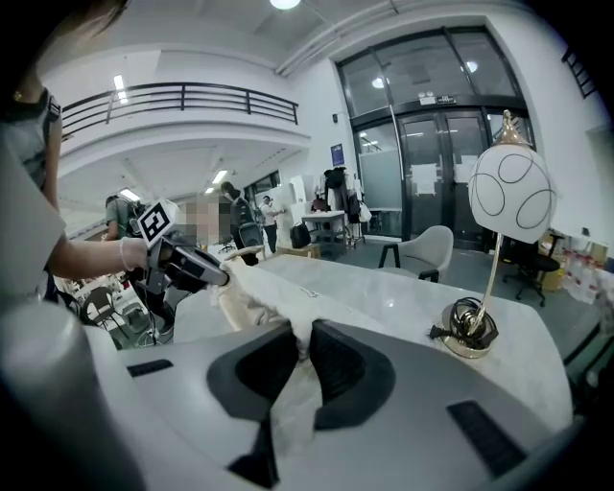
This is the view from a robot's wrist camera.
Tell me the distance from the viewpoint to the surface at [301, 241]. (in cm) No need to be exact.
I'd say 243 cm.
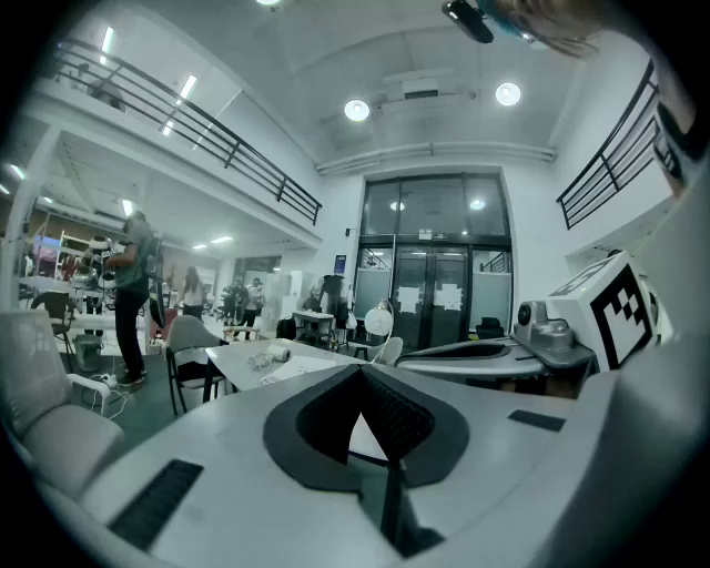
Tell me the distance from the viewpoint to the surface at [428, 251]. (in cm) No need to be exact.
I'd say 346 cm.
